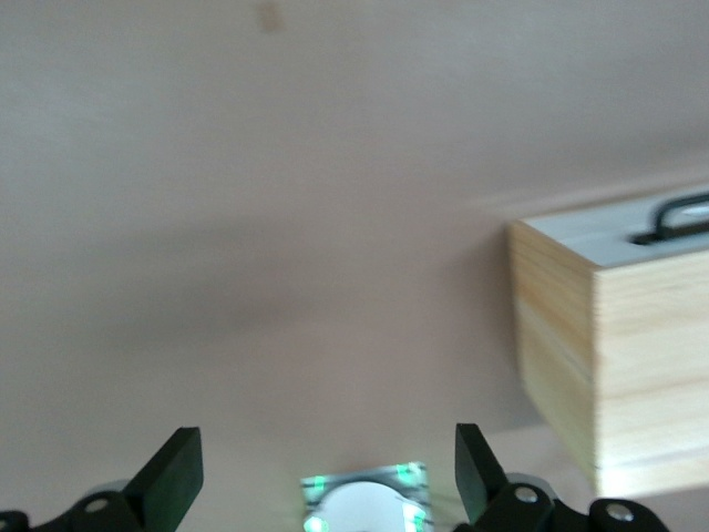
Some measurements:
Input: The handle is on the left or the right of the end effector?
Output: Right.
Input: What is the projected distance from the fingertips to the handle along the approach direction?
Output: 0.231 m more.
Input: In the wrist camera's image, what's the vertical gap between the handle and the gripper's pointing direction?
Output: Jog 0.076 m up.
